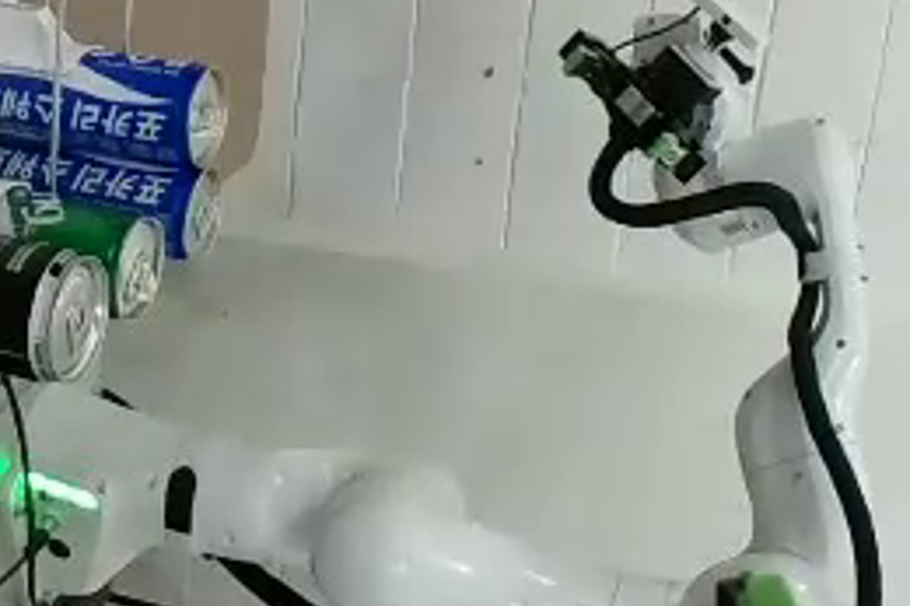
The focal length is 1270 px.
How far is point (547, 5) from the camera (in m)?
2.02
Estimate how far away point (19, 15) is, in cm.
63.2
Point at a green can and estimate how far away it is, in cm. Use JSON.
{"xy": [124, 239], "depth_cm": 55.3}
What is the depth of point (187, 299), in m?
2.29
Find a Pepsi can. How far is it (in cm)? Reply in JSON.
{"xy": [155, 113], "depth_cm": 61.2}
